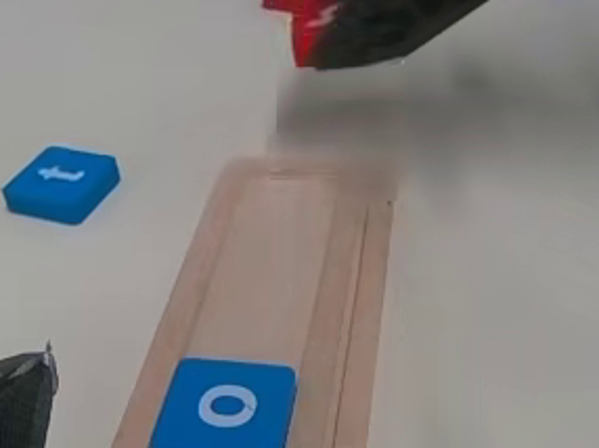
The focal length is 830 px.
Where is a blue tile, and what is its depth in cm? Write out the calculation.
Location: (225, 407)
Edges: (166, 398), (287, 423)
Size in the image = sqrt((287 - 166)^2 + (423 - 398)^2) = 124 px
Real size: about 3.4 cm
Depth = focal length * real size / size in the image = 830 * 3.4 / 124 = 22.8 cm
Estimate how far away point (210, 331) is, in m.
0.253
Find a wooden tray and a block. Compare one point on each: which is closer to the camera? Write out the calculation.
Wooden tray: at (281, 279), depth: about 27.0 cm
Block: at (63, 185), depth: about 31.1 cm
Compare the depths: 27.0 < 31.1
Answer: wooden tray
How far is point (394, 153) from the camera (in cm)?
32.5
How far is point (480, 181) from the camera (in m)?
0.308
